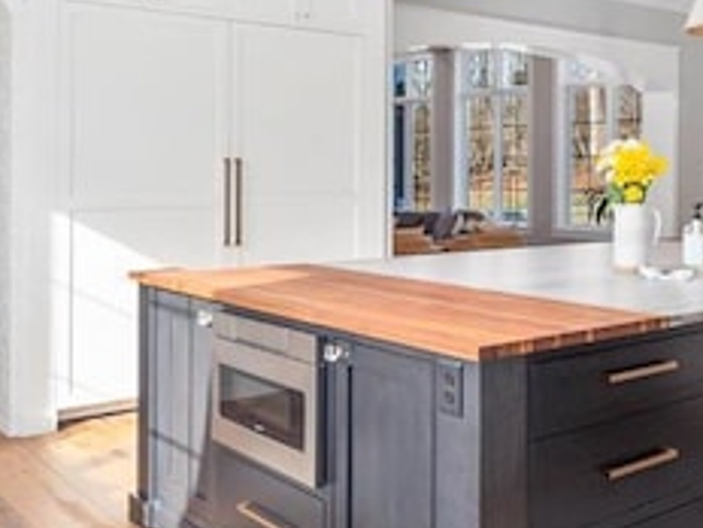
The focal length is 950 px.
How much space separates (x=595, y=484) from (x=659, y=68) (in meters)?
6.21

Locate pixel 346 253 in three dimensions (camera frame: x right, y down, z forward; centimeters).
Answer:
(0, -8, 551)

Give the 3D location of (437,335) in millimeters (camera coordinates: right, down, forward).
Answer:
(186, 142, 1967)

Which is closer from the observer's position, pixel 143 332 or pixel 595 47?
pixel 143 332

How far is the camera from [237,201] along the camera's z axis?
5.03 m

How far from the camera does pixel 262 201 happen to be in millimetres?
5140

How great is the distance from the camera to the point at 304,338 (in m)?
2.41

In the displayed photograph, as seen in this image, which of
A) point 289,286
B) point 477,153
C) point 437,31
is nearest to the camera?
point 289,286

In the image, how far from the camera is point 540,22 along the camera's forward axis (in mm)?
6835

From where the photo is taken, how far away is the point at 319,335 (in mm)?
2365

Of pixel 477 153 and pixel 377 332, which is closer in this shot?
pixel 377 332

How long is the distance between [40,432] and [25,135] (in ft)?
4.41

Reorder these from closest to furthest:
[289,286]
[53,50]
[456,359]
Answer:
[456,359] → [289,286] → [53,50]

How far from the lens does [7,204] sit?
14.9 ft

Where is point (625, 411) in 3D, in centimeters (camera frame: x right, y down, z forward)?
(64, 34, 216)

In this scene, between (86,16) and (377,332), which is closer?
(377,332)

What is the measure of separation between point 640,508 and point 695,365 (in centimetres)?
37

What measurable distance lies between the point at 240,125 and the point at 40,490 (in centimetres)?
206

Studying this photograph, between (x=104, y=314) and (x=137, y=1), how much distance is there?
151 cm

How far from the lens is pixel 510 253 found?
3.96 m

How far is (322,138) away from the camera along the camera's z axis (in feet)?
17.4

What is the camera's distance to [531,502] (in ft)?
6.59

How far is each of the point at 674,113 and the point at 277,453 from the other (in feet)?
20.4
